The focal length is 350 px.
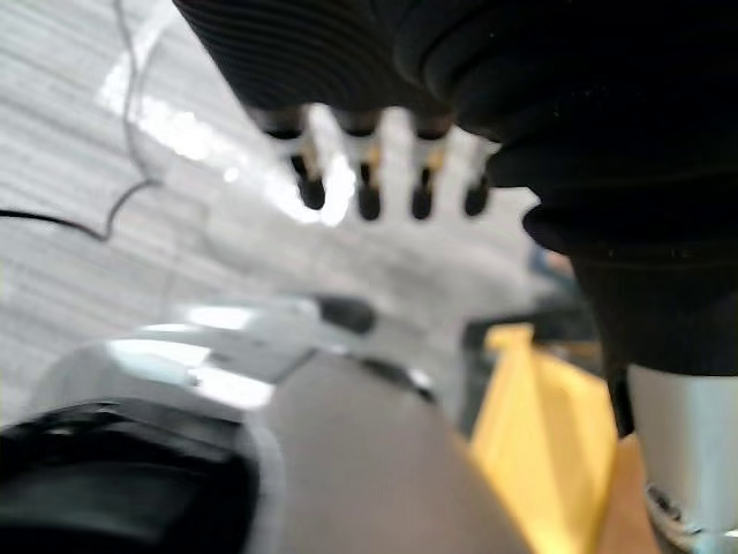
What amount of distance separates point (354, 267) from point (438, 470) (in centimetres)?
43.3

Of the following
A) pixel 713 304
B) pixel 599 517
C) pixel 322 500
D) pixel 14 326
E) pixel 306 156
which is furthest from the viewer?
pixel 14 326

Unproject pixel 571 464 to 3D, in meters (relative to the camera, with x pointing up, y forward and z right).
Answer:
(-0.199, 0.395, 0.216)

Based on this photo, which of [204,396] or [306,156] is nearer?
[204,396]

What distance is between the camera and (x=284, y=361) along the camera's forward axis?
0.149m

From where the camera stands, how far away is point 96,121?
502 mm

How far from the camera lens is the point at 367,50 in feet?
0.260

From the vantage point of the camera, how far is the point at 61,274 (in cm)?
47.0

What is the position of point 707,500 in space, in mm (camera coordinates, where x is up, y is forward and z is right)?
(-51, 83, 79)

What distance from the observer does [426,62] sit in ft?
0.214

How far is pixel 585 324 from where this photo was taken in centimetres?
32.6

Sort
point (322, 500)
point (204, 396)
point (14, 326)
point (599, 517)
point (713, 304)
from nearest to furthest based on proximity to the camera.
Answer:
1. point (713, 304)
2. point (322, 500)
3. point (204, 396)
4. point (599, 517)
5. point (14, 326)

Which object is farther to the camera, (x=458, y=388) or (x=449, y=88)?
(x=458, y=388)

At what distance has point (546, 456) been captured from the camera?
0.389 meters

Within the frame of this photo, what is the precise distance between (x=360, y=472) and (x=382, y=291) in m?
0.447

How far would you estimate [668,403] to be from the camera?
2.80 inches

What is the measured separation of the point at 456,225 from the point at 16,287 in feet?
2.071

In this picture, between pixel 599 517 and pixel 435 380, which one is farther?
pixel 435 380

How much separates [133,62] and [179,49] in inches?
2.76

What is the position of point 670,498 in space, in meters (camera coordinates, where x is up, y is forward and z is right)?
(-0.052, 0.085, 0.072)

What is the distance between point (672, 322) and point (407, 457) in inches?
3.39

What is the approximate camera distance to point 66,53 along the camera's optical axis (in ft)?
1.640

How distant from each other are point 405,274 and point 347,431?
0.449 metres
